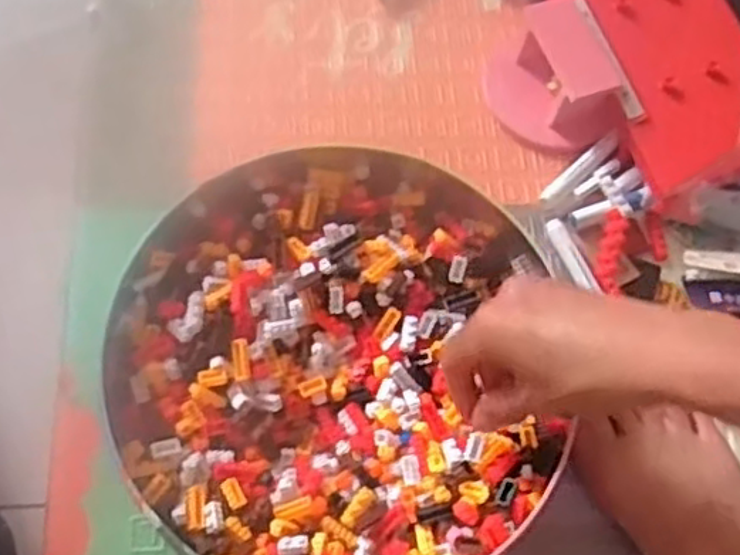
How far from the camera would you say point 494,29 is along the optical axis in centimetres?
62.0

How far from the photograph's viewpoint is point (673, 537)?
0.45 metres

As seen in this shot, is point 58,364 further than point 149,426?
Yes

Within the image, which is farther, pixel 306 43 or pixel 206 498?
pixel 306 43

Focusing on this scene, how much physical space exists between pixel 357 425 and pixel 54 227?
228 millimetres

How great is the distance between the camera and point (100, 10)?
1.929 feet

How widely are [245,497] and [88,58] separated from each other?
319 mm

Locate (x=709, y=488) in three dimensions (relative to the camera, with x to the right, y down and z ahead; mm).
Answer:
(185, 115, 476)

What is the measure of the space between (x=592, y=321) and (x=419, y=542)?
0.15 m

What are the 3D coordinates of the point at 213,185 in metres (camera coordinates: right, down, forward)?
(-0.091, -0.054, 0.496)

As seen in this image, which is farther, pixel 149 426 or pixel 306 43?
pixel 306 43

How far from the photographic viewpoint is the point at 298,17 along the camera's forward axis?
0.61 metres

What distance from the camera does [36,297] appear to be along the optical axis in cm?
51.1

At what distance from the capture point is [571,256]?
21.04 inches

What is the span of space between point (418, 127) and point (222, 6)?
165mm

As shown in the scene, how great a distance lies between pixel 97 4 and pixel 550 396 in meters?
0.42

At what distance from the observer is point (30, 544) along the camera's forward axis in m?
0.45

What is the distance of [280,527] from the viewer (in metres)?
0.43

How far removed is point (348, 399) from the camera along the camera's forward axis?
480 mm

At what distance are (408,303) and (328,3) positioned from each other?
249 mm

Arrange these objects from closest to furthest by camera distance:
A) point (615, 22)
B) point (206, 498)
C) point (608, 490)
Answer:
point (206, 498) → point (608, 490) → point (615, 22)

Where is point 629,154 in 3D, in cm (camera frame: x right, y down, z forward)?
(16.9, -8.1, 56.3)

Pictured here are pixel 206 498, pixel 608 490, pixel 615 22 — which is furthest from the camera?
pixel 615 22
